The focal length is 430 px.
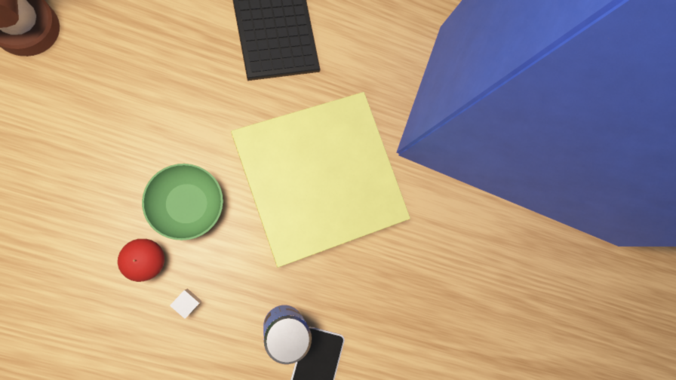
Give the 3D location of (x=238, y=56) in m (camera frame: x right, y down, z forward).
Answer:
(-0.176, -0.236, 0.765)

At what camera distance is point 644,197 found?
589mm

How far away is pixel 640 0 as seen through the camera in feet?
0.962

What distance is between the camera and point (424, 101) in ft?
2.408

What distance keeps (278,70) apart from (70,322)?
1.710 ft

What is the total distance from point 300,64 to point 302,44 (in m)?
0.037

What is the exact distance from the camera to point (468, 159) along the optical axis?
27.03 inches

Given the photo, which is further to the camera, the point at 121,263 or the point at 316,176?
the point at 316,176

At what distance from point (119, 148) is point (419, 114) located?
1.635ft

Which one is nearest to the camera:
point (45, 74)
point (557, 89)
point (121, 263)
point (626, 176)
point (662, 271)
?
point (557, 89)

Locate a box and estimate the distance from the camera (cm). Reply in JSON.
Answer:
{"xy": [320, 177], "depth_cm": 73.3}

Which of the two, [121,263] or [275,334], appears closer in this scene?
[275,334]

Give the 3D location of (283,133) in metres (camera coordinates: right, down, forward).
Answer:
(-0.092, -0.096, 0.732)

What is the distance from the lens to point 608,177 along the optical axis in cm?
57.1

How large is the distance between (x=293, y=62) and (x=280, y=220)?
0.919ft

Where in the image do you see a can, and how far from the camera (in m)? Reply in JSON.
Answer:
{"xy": [286, 335], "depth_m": 0.600}

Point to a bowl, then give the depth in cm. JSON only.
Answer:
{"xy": [182, 201], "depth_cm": 71.3}

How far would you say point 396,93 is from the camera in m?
0.809

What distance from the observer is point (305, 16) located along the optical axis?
0.782 m

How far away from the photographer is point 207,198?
2.360 ft

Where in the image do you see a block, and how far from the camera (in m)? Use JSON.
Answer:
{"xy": [185, 303], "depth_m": 0.669}
